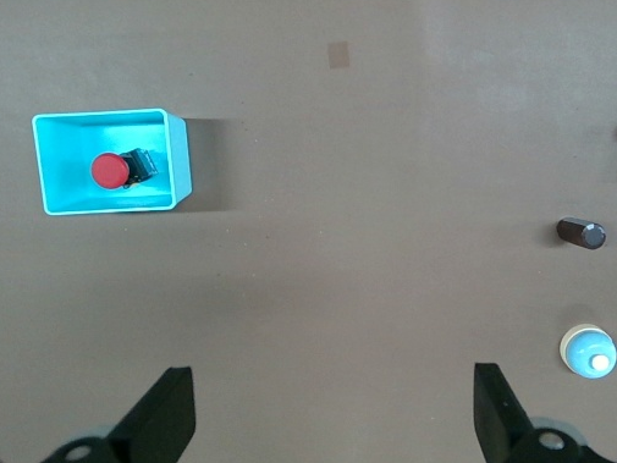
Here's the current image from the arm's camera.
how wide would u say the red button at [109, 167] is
Maybe 3.8cm.
